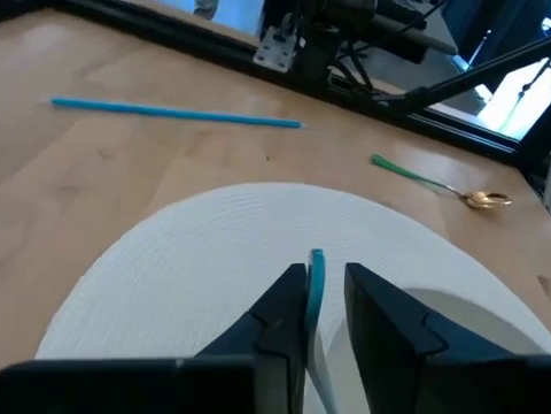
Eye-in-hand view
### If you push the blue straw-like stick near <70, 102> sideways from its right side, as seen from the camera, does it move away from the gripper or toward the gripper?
away from the gripper

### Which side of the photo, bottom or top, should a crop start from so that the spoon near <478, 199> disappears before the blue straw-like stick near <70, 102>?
bottom

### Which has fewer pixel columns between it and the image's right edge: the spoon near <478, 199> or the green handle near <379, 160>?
the spoon

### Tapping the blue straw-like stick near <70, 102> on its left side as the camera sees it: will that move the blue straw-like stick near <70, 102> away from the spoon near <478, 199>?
no

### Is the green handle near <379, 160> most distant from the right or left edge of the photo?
left

